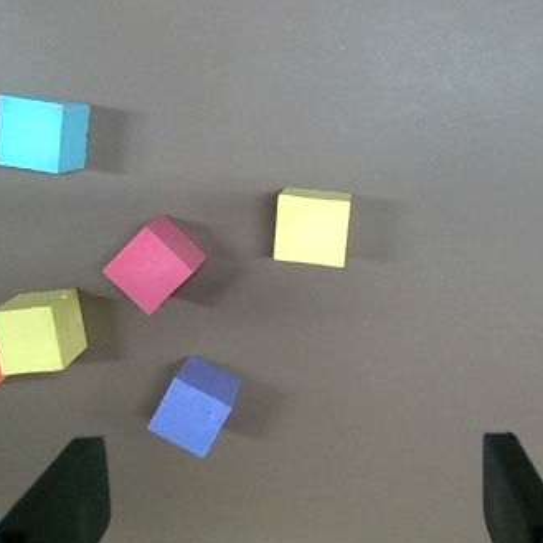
**Which side edge of the image, right or left, would the pink block located at <160, 258> reach if pushed sideways along the longest route out?**
right

**Reading the photo left to right like a line of English text, do you come to the pink block located at <160, 258> before or after the photo's centre?**
before

